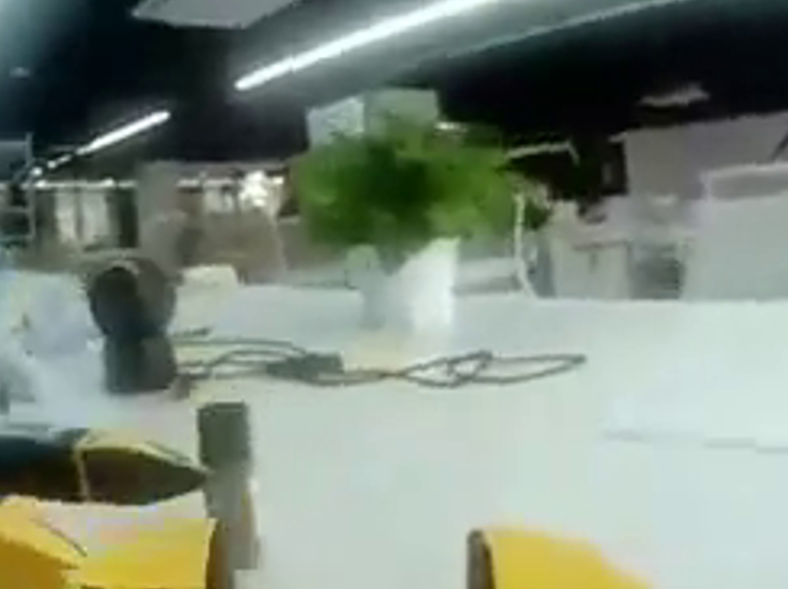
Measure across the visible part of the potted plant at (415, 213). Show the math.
True span ≈ 26.0 cm
Edges: (355, 256), (503, 153)
Span in pixels = √((503 - 355)² + (256 - 153)²) = 180 px
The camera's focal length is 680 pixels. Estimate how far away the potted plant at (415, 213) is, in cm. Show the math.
Distance = focal length × true span / span in pixels = 680 × 26.0 / 180 = 98.2 cm
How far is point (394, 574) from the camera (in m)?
0.280
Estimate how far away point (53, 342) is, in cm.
86.4
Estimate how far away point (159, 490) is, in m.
0.239
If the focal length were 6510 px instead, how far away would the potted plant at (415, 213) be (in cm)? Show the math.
Distance = focal length × true span / span in pixels = 6510 × 26.0 / 180 = 940.3 cm
